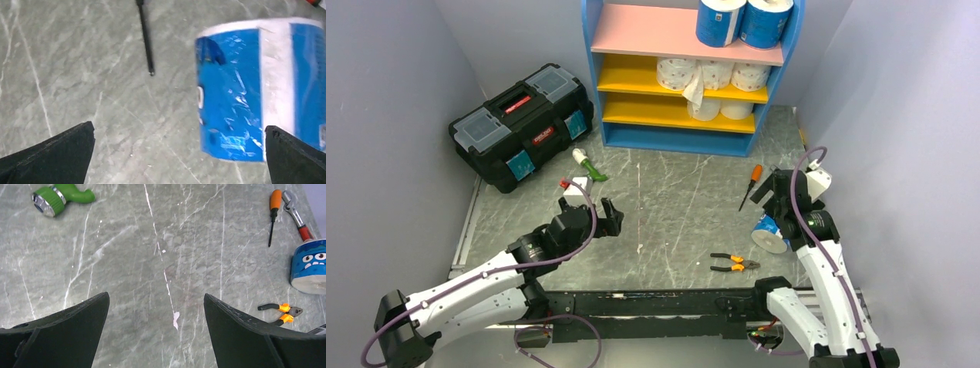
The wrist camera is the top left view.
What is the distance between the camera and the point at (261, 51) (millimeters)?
198 millimeters
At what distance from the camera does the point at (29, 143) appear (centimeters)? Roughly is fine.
39 centimeters
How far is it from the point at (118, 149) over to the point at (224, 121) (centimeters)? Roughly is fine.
18 centimeters
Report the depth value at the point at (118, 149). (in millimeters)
355 millimeters
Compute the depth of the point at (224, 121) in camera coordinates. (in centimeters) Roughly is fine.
21 centimeters
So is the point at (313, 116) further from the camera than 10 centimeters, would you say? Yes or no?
yes
